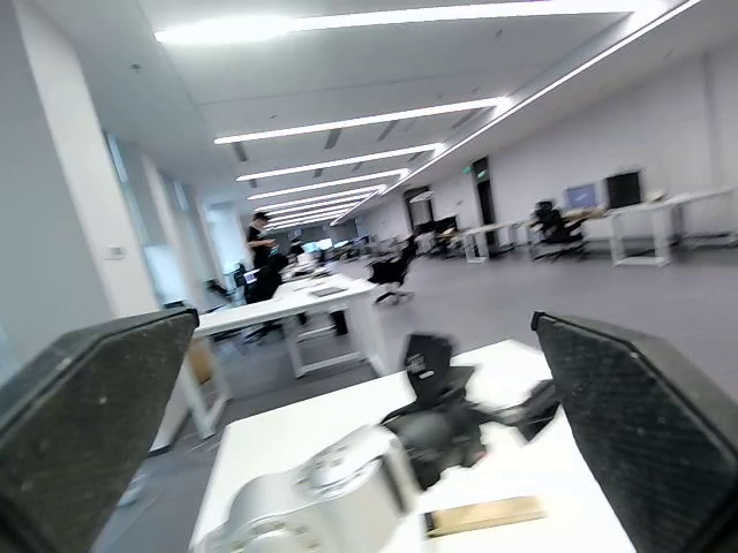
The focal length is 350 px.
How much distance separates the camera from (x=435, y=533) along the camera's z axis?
405mm

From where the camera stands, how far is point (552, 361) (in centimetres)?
9.4

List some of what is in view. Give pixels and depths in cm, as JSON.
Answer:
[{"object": "loose leg", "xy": [486, 515], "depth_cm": 41.0}]

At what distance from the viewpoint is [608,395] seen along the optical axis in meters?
0.07

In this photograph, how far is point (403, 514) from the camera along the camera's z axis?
24.0 centimetres

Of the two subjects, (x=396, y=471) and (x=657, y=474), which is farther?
(x=396, y=471)

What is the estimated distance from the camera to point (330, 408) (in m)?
0.78

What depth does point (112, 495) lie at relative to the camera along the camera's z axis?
0.07 meters

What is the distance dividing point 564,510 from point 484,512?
8.7 centimetres

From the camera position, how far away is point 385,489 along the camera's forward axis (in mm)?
231

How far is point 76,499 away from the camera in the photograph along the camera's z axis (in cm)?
6.5

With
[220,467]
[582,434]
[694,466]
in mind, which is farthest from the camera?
[220,467]

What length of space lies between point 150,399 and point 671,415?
0.10 meters

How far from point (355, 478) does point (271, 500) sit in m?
0.05

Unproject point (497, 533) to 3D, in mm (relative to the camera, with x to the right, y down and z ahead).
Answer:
(145, 265, 391)

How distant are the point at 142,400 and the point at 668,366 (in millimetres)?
107

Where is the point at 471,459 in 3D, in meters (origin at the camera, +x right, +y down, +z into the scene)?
(0.087, 0.136, 0.293)

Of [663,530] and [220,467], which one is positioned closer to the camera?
[663,530]
